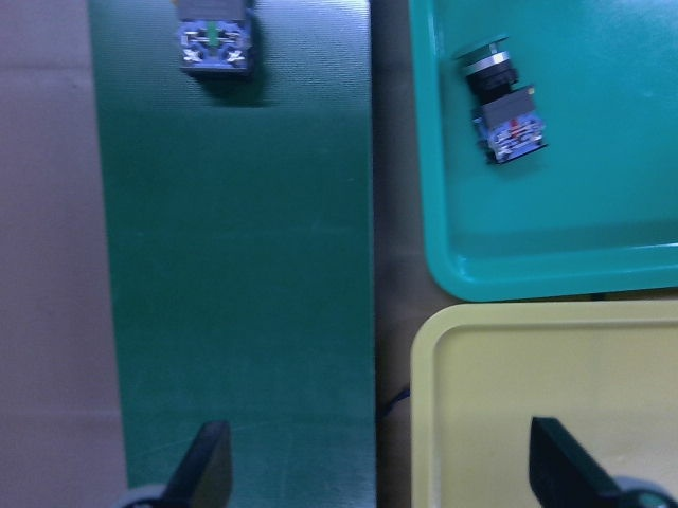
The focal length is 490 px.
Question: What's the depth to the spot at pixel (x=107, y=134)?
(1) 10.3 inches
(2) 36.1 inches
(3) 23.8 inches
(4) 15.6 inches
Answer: 1

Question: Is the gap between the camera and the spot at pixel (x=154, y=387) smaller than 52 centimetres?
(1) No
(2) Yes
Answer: 2

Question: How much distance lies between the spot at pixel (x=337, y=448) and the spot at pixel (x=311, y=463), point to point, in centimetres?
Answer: 1.8 centimetres

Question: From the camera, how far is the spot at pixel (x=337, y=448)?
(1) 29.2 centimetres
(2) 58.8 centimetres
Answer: 1

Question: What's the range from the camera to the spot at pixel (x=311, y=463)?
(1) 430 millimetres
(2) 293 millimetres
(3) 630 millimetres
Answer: 2

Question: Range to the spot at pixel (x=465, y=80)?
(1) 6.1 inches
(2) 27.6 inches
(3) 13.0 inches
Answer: 3

